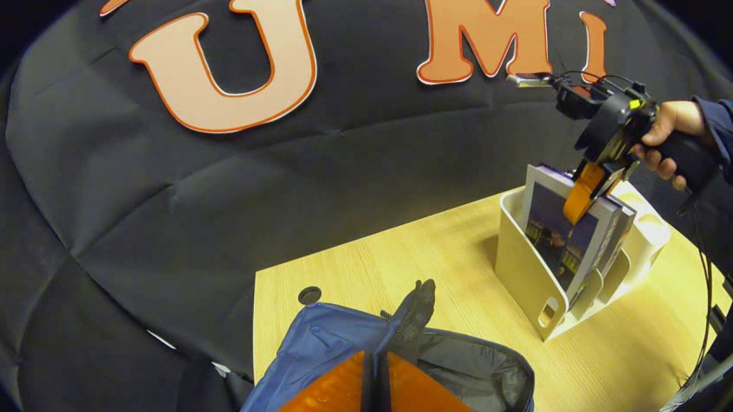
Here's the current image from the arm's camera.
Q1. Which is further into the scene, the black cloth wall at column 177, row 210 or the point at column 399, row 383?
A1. black cloth wall at column 177, row 210

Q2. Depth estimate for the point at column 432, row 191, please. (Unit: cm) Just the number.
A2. 69.1

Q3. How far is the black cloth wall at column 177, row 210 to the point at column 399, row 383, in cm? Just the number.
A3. 58.9

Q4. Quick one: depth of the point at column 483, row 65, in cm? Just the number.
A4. 45.9

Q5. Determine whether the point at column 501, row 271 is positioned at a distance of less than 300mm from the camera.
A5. no

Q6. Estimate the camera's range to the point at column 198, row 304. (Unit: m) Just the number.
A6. 0.573

